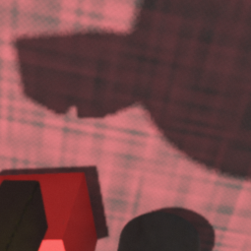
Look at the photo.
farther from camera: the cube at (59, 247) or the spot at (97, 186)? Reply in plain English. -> Given the cube at (59, 247) and the spot at (97, 186), the farther one from the lens is the spot at (97, 186).
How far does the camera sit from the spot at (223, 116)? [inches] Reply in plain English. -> From the viewpoint of this photo, the spot at (223, 116) is 5.8 inches away.
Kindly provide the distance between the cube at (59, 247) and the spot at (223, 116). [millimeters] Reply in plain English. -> Measured point to point, the cube at (59, 247) and the spot at (223, 116) are 67 millimeters apart.
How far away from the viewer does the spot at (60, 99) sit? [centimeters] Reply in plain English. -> The camera sees the spot at (60, 99) at a depth of 15.2 centimeters.
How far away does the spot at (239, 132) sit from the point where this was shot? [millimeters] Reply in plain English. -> The camera is separated from the spot at (239, 132) by 151 millimeters.
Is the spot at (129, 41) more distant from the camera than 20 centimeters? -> no
